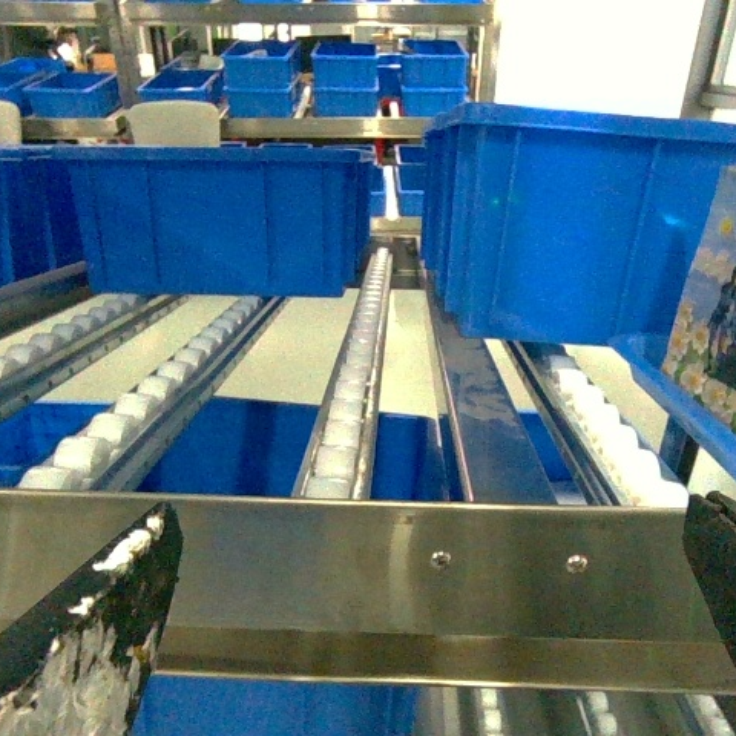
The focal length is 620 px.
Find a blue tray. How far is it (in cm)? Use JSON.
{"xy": [571, 213], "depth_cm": 45.1}
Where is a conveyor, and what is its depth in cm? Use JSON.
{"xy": [543, 614], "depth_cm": 25.9}
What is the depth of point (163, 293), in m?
0.74
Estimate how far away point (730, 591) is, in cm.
9.3
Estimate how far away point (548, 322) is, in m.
0.48
